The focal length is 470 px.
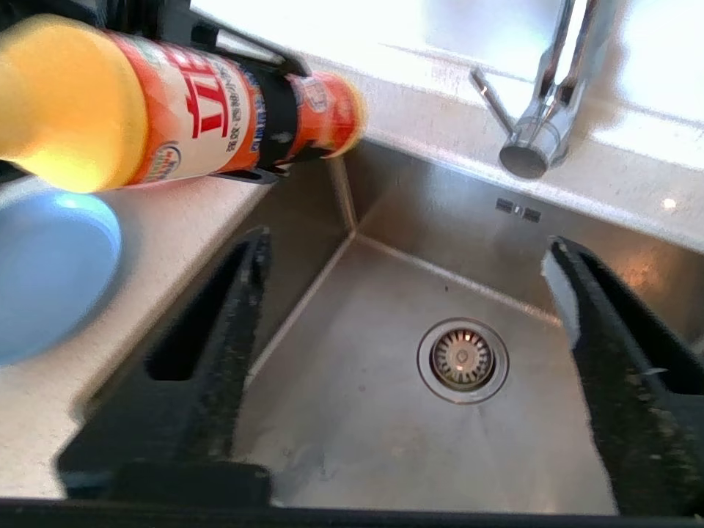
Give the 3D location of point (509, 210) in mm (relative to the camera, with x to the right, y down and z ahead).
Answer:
(178, -59, 522)

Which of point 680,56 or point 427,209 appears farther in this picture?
point 427,209

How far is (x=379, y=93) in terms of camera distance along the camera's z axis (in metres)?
0.600

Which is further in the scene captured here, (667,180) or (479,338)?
(479,338)

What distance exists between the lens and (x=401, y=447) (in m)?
0.571

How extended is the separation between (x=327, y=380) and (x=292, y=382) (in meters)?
0.047

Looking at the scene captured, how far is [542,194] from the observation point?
0.478 m

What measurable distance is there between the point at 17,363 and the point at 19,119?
417mm

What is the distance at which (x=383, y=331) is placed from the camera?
65.7 cm

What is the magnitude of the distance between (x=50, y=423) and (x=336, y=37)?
0.537m

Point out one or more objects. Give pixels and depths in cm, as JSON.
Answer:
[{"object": "drain", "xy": [463, 359], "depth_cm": 61.9}]

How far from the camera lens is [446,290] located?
676 millimetres

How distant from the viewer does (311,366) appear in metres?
0.641

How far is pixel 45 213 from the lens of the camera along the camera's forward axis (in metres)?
0.565

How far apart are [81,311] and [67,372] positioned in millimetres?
65

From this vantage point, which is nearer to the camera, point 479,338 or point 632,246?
point 632,246

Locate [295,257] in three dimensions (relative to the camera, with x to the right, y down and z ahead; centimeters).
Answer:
(-7.4, -0.8, 64.3)

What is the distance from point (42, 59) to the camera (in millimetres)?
147
